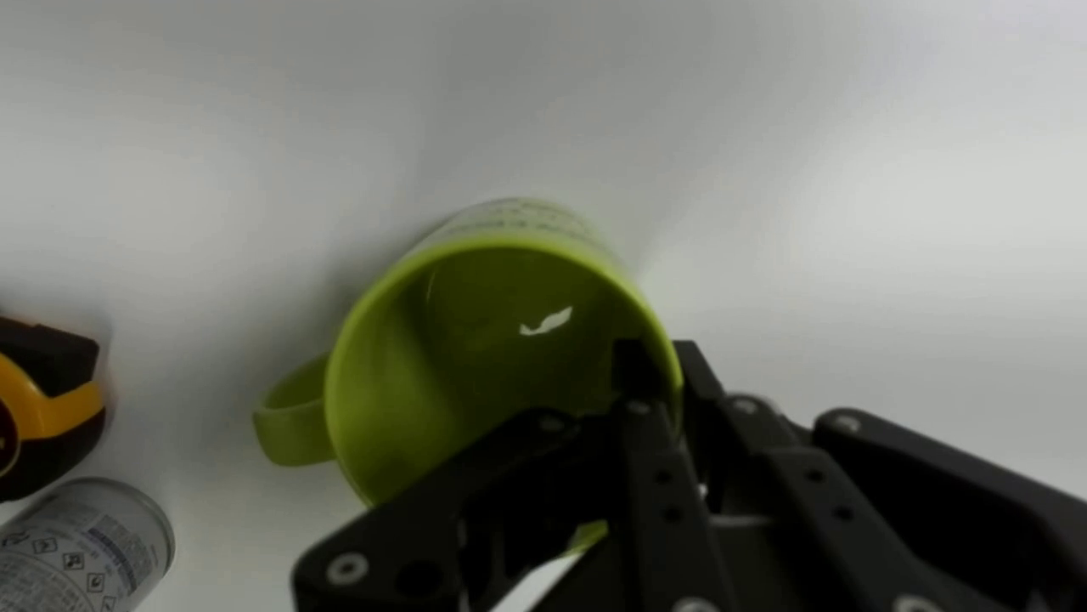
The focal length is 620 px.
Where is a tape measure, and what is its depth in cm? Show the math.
Location: (51, 396)
Edge pixels: (52, 328), (52, 481)
Size in pixels = 481 - 328 = 153 px
True size ≈ 5.7 cm
Depth = focal length * true size / size in pixels = 620 * 5.7 / 153 = 23.1 cm
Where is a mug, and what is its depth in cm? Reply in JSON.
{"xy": [488, 321], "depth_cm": 23.9}
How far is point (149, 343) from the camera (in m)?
0.246
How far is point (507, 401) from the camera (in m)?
0.224
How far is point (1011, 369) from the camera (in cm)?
24.4
